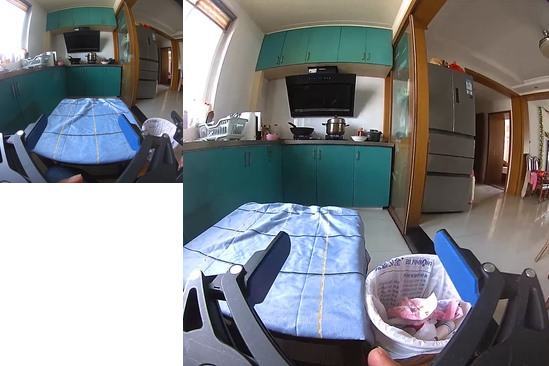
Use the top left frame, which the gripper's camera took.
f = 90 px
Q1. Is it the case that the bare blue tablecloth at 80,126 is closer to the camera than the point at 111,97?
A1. yes

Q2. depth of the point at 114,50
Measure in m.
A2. ~2.21 metres

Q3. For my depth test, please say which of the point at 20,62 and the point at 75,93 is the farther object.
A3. the point at 75,93

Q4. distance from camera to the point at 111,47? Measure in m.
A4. ~2.23 metres

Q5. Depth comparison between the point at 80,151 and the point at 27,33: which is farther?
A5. the point at 27,33

